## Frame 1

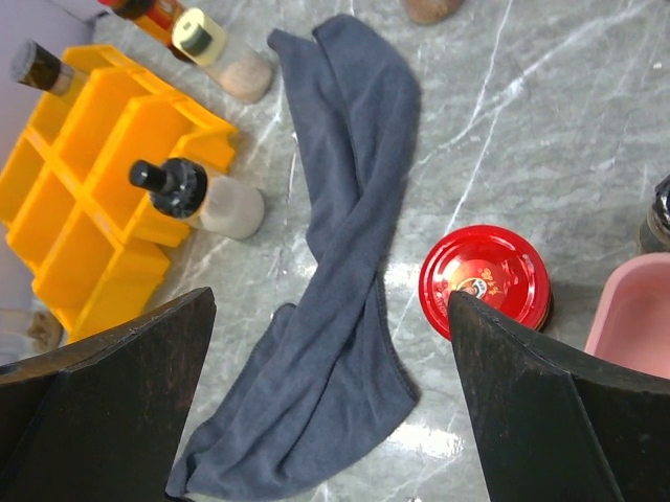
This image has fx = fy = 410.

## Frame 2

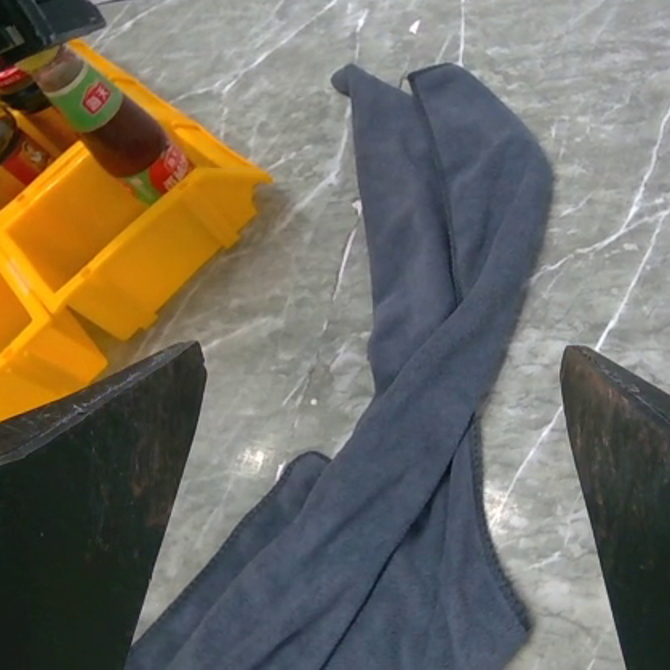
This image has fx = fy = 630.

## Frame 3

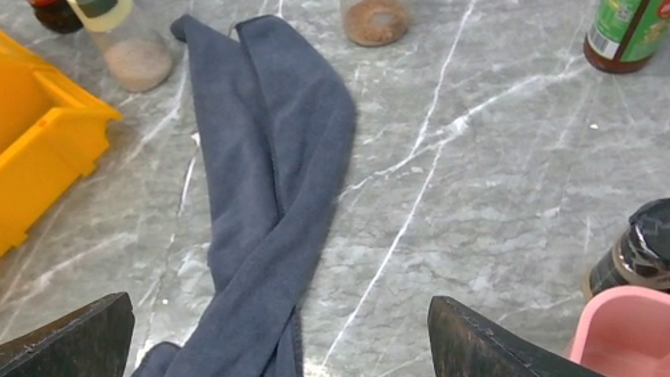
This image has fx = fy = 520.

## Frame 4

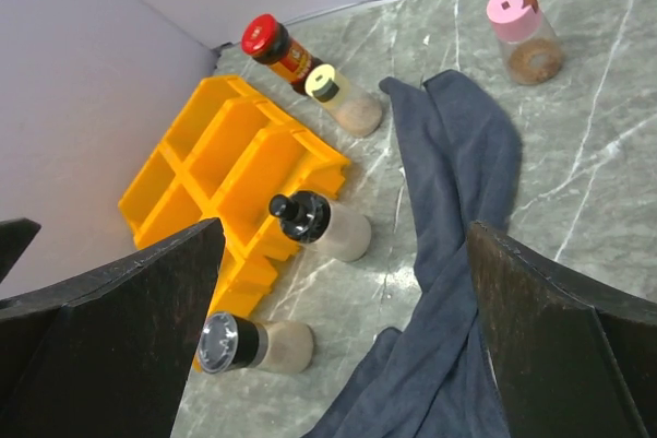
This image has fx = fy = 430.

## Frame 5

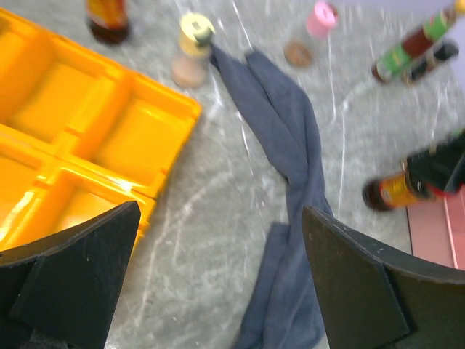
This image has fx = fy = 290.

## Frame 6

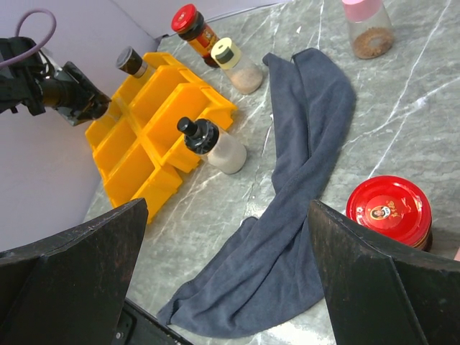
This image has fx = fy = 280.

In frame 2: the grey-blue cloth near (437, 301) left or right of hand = right
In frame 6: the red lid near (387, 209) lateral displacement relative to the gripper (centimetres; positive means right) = 13.6
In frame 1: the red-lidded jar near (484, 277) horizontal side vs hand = right
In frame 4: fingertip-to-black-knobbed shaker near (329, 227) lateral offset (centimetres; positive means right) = -2.8
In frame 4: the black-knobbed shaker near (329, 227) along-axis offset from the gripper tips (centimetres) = 18.2
